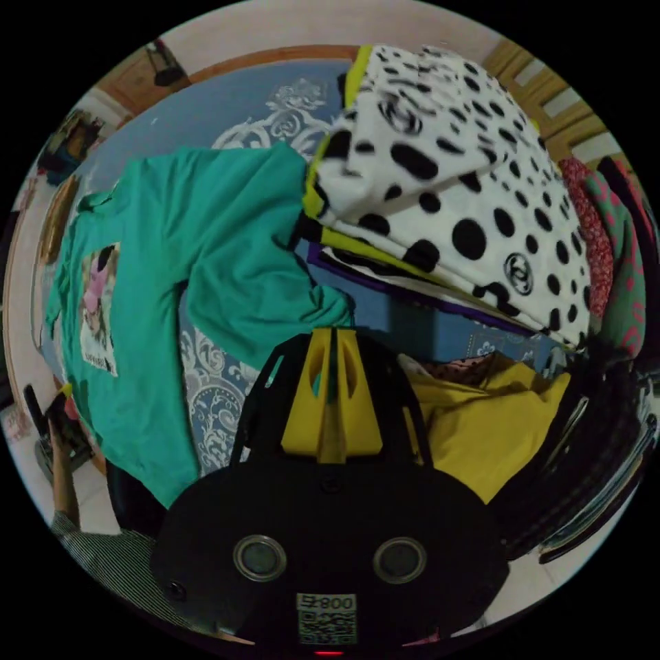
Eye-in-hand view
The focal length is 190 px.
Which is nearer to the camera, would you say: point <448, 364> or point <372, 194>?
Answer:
point <372, 194>
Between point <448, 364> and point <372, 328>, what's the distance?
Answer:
~10.4 centimeters
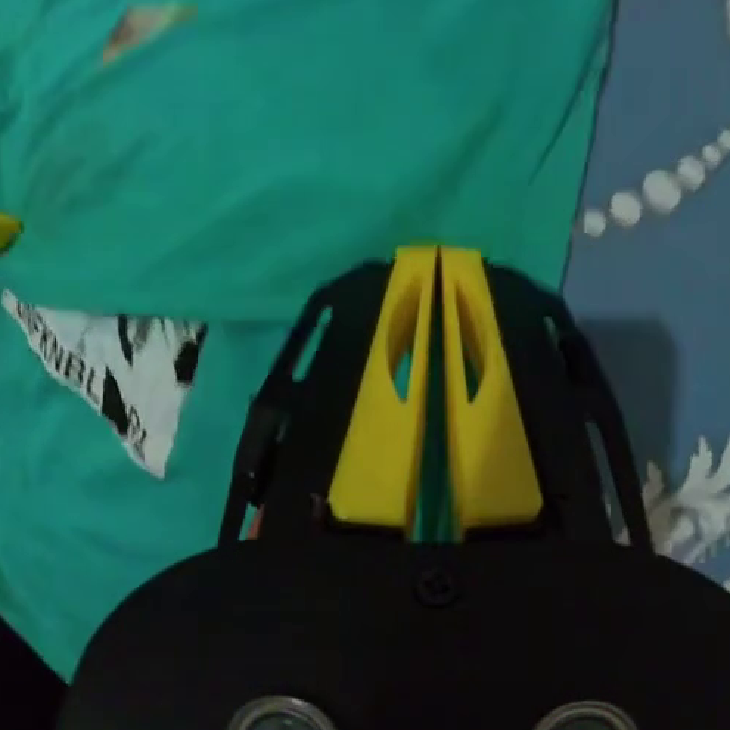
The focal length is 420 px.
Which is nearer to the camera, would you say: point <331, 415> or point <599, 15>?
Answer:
point <331, 415>
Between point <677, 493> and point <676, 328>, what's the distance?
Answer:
~7.1 centimeters
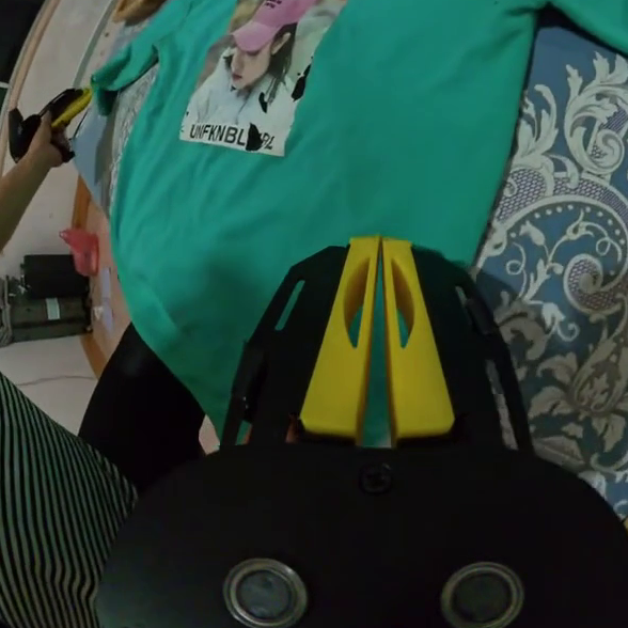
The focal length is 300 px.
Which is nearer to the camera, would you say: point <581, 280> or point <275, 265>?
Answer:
point <581, 280>
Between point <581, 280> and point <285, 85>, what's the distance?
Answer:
~27.4 centimeters
